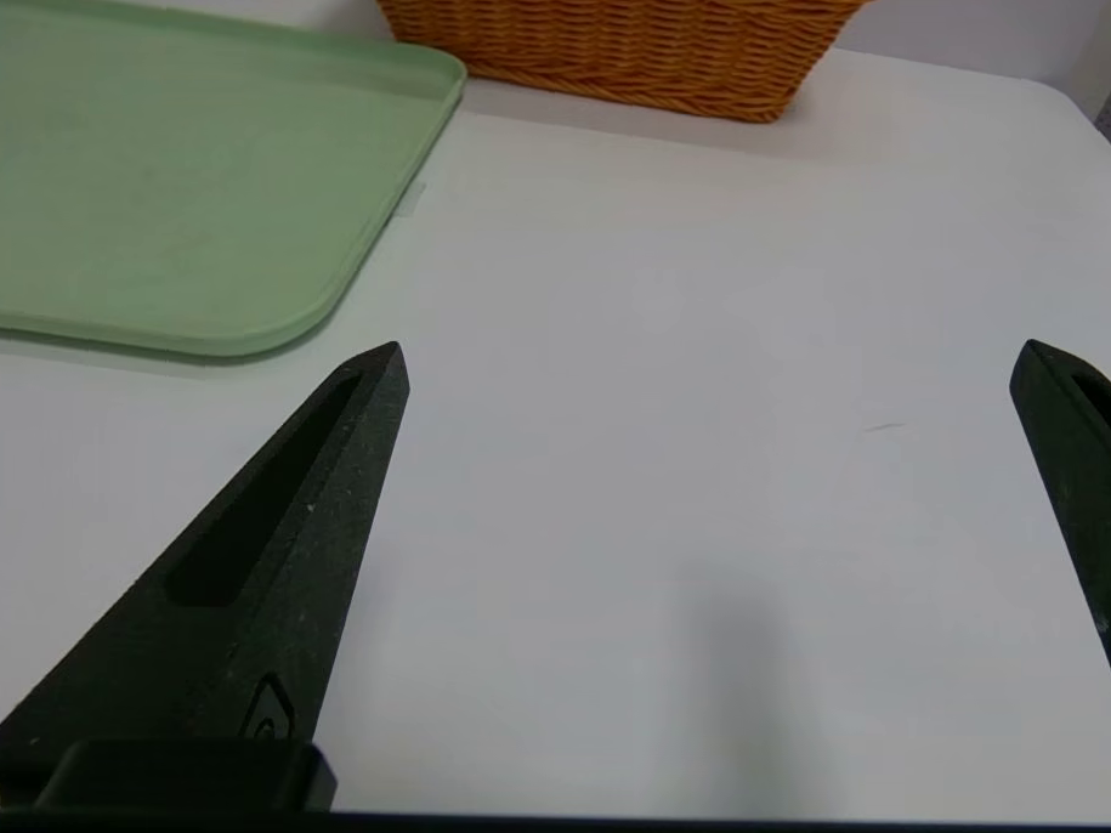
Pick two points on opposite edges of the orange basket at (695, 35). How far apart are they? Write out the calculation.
Real size ≈ 23.7 cm
Opposite edges: (402, 40), (832, 40)
Size in the image = 832 − 402 = 430 px
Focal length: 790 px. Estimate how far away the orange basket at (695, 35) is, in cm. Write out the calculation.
Depth = focal length × real size ÷ size in the image = 790 × 23.7 ÷ 430 = 43.5 cm
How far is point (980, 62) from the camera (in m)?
0.584
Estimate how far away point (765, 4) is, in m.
0.385
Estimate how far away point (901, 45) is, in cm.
58.0
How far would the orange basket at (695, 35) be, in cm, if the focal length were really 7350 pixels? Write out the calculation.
Depth = focal length × real size ÷ size in the image = 7350 × 23.7 ÷ 430 = 405.1 cm
